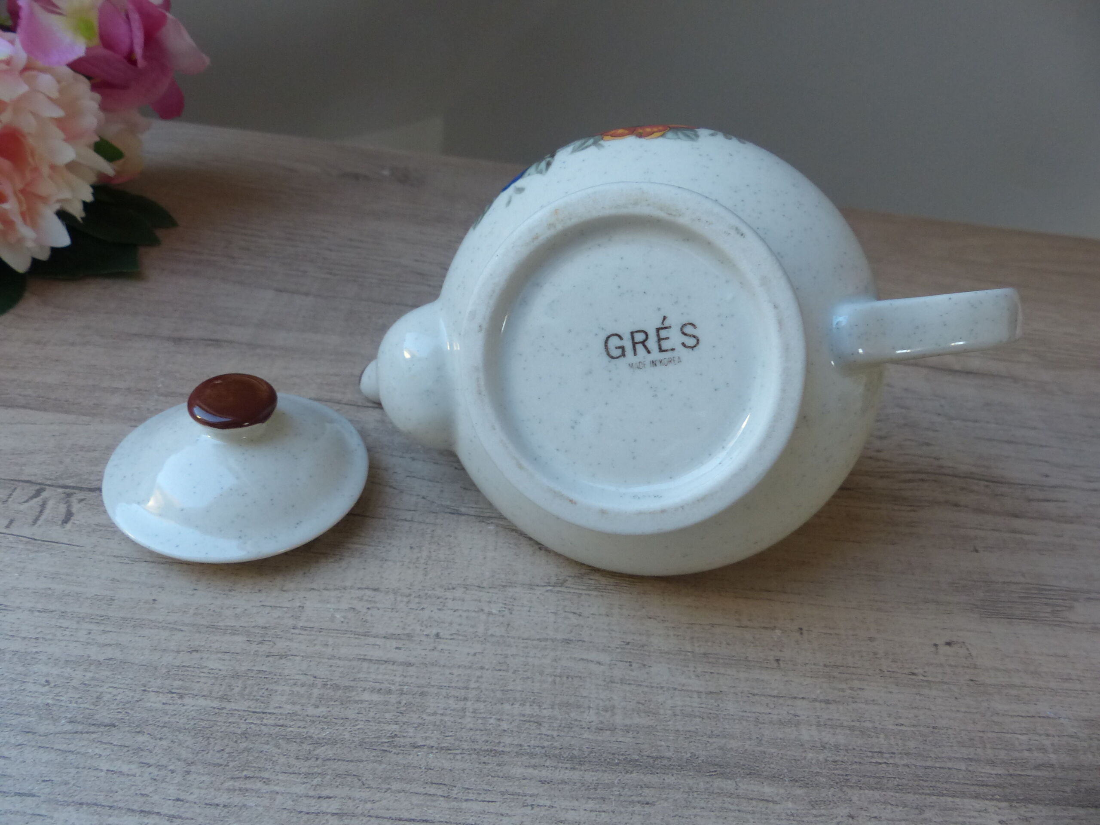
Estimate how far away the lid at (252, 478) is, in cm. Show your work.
Edge pixels: (105, 467), (369, 467)
Physical size: about 9.1 cm
Apparent size = 369 - 105 = 264 px
Focal length: about 830 px
Depth = focal length * physical size / apparent size = 830 * 9.1 / 264 = 28.6 cm
